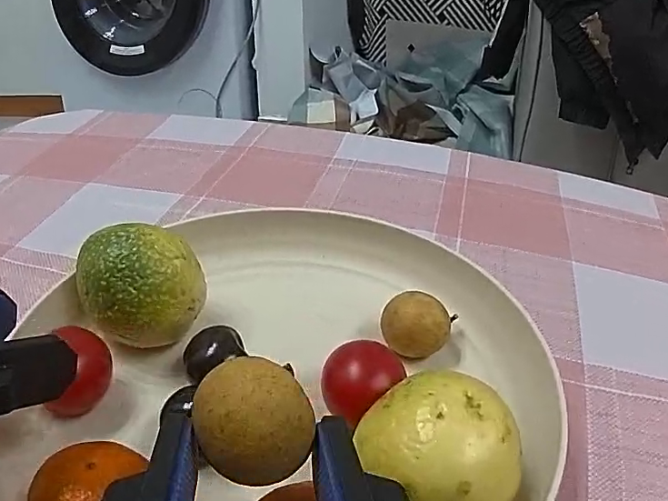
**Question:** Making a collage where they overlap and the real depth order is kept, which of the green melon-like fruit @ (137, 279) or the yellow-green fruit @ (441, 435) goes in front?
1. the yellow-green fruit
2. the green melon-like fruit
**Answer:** 1. the yellow-green fruit

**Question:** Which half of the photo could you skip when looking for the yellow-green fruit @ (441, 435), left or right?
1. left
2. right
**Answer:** 1. left

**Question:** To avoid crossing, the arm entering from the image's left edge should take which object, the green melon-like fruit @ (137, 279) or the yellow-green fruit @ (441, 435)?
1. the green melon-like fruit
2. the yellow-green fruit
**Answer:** 1. the green melon-like fruit

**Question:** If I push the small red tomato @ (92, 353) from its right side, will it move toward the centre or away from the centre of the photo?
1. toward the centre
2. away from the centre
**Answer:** 2. away from the centre

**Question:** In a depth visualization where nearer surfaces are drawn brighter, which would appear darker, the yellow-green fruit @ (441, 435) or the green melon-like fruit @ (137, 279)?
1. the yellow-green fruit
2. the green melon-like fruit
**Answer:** 2. the green melon-like fruit

